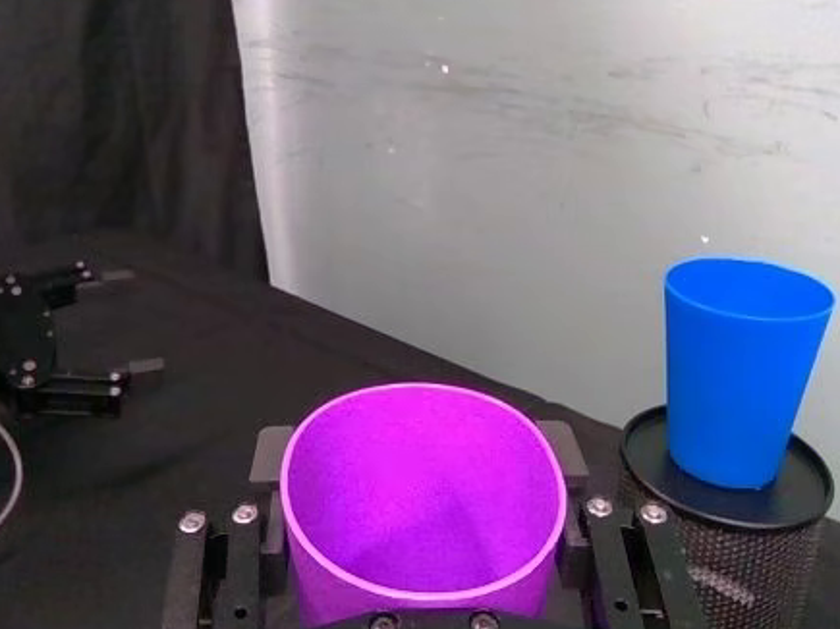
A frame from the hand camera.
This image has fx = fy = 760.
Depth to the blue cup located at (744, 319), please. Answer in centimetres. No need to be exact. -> 28
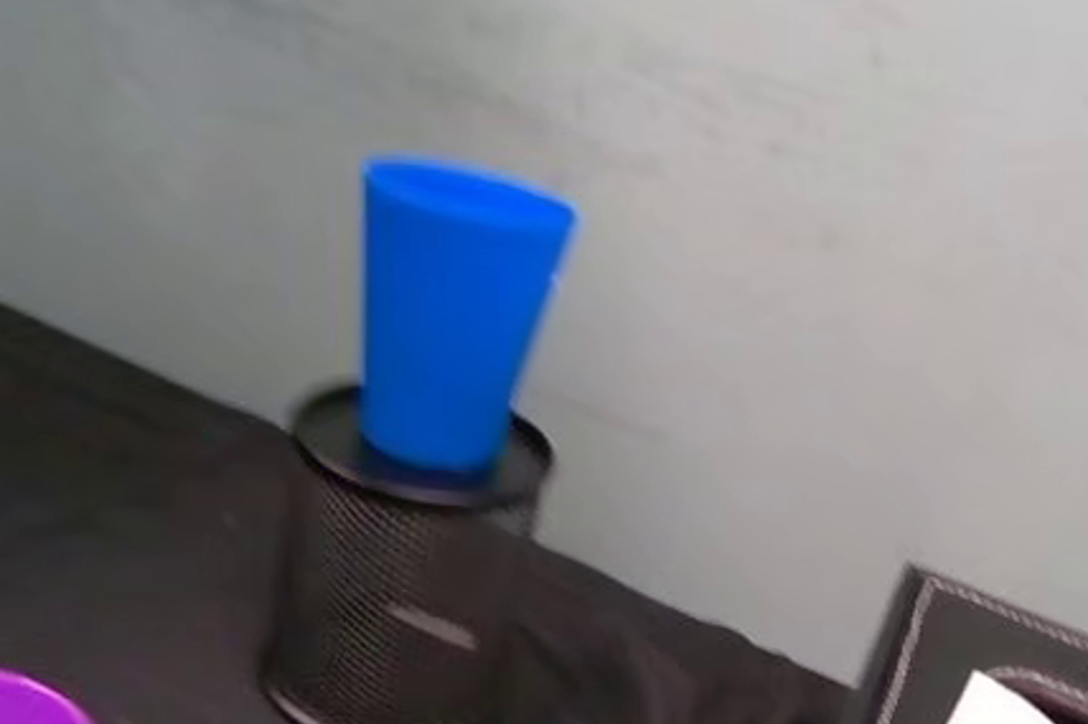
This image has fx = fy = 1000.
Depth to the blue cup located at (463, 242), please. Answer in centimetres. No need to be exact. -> 27
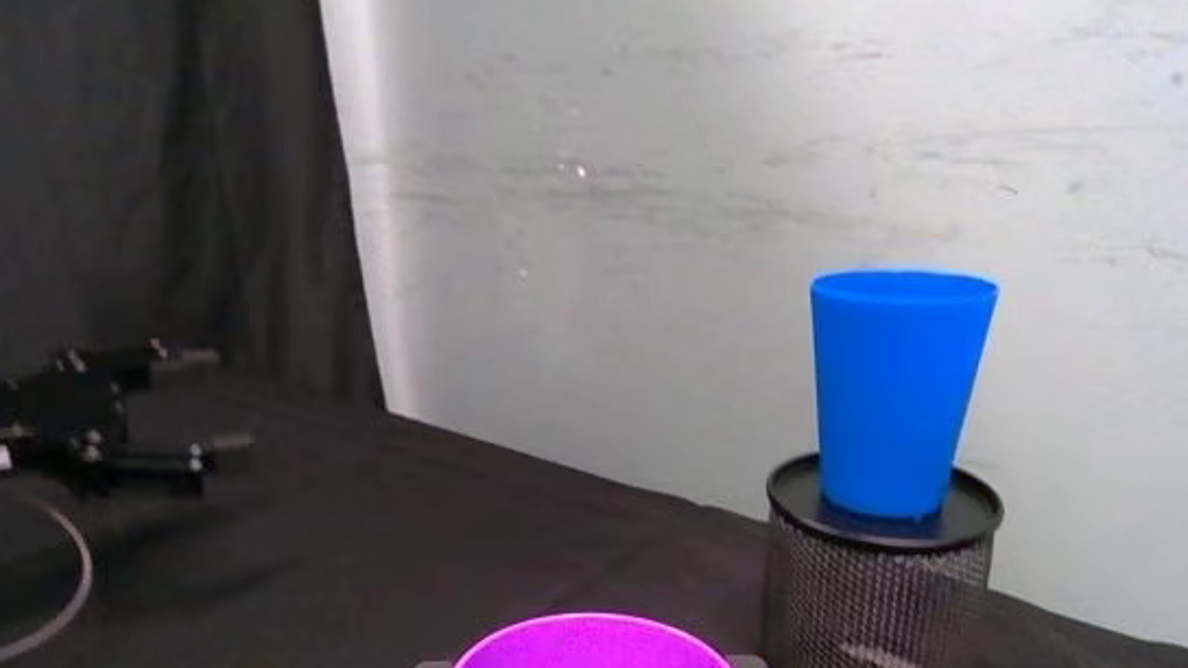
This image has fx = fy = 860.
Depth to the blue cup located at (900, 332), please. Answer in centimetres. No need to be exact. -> 28
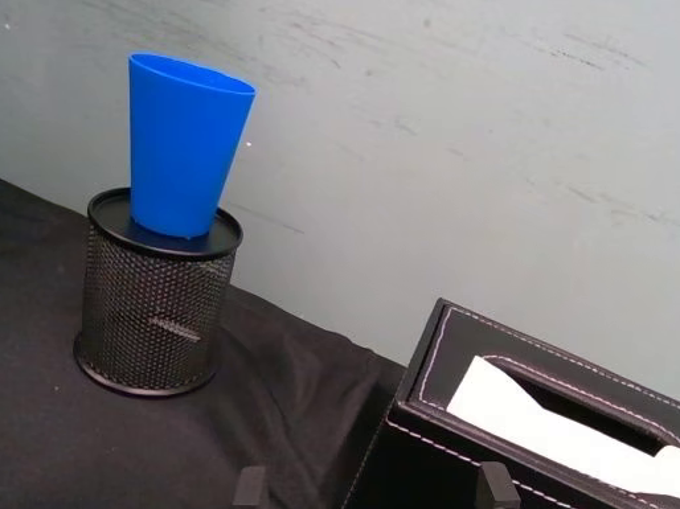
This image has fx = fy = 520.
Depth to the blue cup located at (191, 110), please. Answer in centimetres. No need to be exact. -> 24
